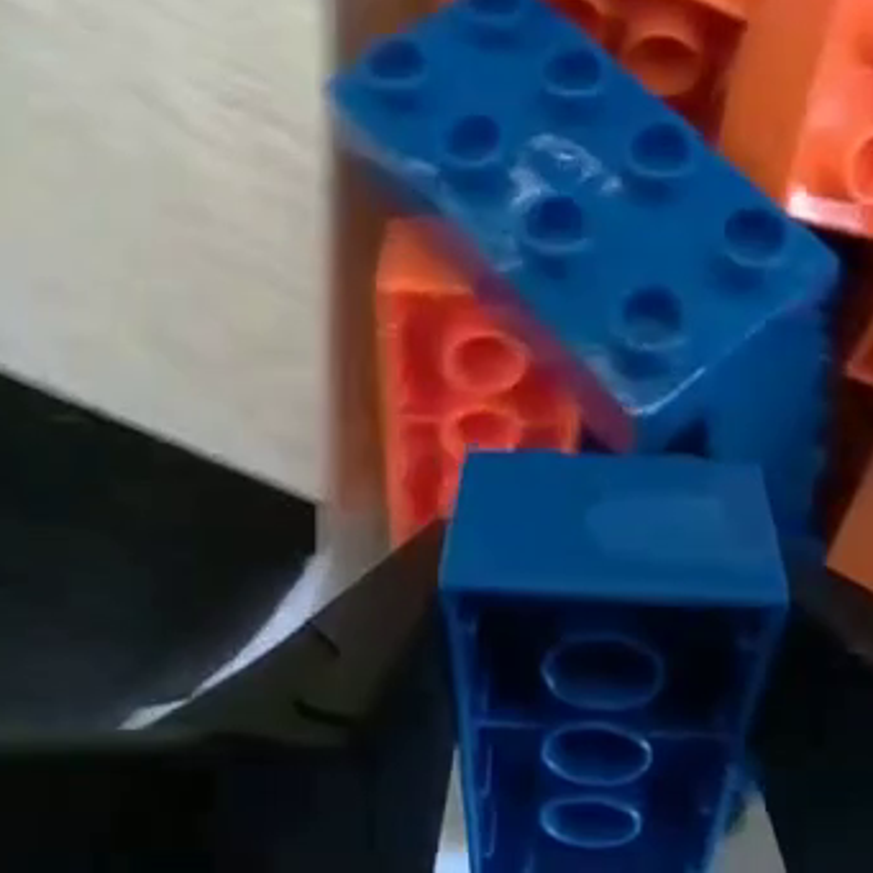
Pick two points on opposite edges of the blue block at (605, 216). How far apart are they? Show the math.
True size ≈ 6.3 cm
Edges: (435, 16), (743, 379)
Size in pixels = √((743 - 435)² + (379 - 16)²) = 476 px
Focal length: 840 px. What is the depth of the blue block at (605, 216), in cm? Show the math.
Depth = focal length · true size / size in pixels = 840 · 6.3 / 476 = 11.1 cm
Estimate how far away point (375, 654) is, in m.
0.067
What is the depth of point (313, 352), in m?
0.216
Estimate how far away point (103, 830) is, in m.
0.036
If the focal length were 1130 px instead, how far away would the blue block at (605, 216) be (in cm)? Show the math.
Depth = focal length · true size / size in pixels = 1130 · 6.3 / 476 = 15.0 cm
